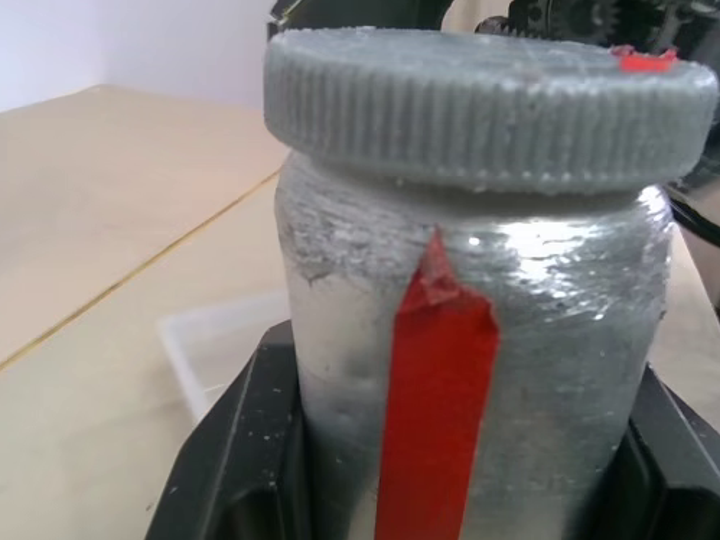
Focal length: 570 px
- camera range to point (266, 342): 8 centimetres.
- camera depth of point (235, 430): 6 centimetres.
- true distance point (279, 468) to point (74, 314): 29 centimetres.
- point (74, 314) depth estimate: 31 centimetres.
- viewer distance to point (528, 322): 5 centimetres.
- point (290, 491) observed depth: 6 centimetres.
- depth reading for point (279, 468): 6 centimetres.
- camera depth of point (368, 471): 6 centimetres.
